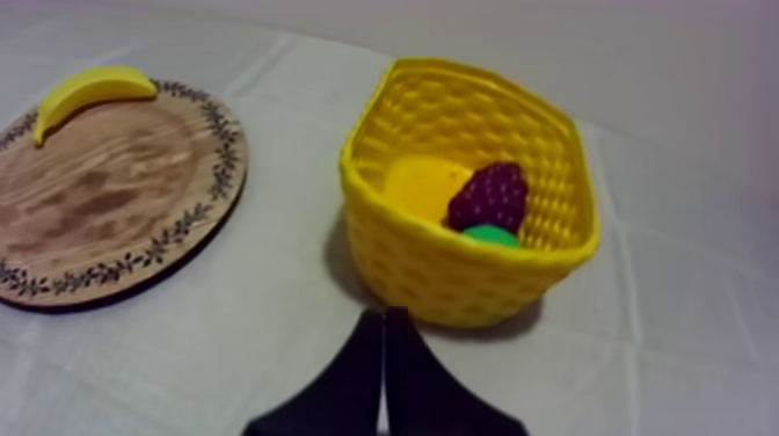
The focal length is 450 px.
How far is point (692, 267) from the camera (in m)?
0.451
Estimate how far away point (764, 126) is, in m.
0.567
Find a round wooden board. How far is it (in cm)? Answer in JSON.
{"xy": [117, 196], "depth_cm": 34.1}
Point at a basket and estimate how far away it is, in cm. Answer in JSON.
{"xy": [450, 113], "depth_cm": 43.4}
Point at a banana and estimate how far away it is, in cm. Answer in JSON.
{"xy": [107, 84], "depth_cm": 39.9}
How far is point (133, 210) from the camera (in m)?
0.336
